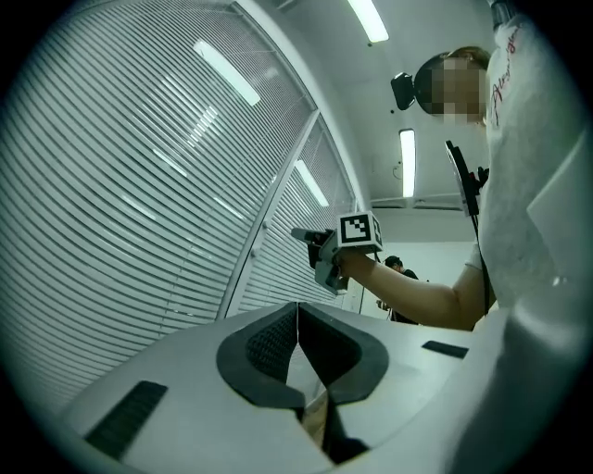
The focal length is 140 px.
Query: depth from camera for the spot at pixel column 406, row 253
In metres, please.
Result: 2.40 m
Query: Is the spot at pixel column 411, row 221 nearer than 1.8 m to the camera or not?
Result: No
Query: How far apart, point to point, are the spot at pixel column 406, row 253 and the spot at pixel column 270, row 275? In metres, please.
Result: 2.97 m
Query: closer to camera: the spot at pixel column 410, row 154 or the spot at pixel column 316, row 113?
Result: The spot at pixel column 316, row 113
Query: Not the pixel distance, the real one: how far is the spot at pixel column 411, row 132 from the spot at pixel column 410, row 154? In metres, please.
Result: 0.28 m
Query: Work out which of the spot at pixel column 390, row 192 and the spot at pixel column 270, row 275 is closer to the camera.
Result: The spot at pixel column 270, row 275
Query: How far does the spot at pixel column 316, row 113 sit from the spot at pixel column 390, row 192? In metres, please.
Result: 2.52 m
Query: What is the depth value of the spot at pixel column 411, row 132? In metres, please.
Result: 1.07 m
